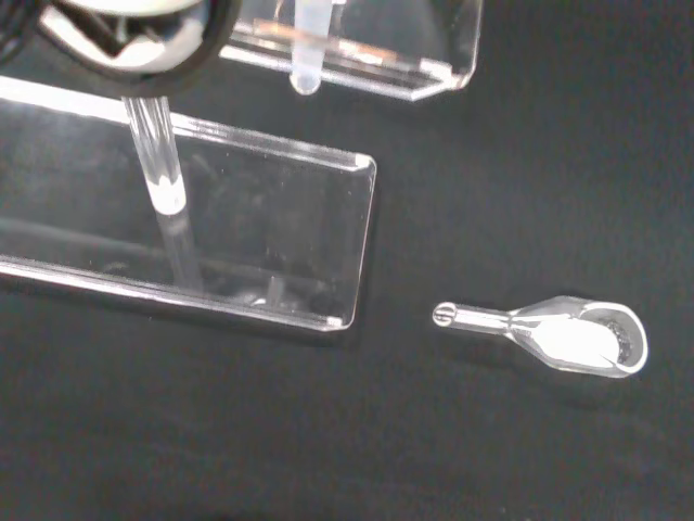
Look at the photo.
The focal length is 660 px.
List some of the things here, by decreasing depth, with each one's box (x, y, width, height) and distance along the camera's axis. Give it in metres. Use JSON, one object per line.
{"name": "clear plastic tray", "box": [0, 77, 376, 254], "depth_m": 0.335}
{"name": "clear plastic scoop", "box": [433, 296, 215, 82], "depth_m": 0.333}
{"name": "clear plastic tray", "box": [220, 0, 263, 101], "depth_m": 0.159}

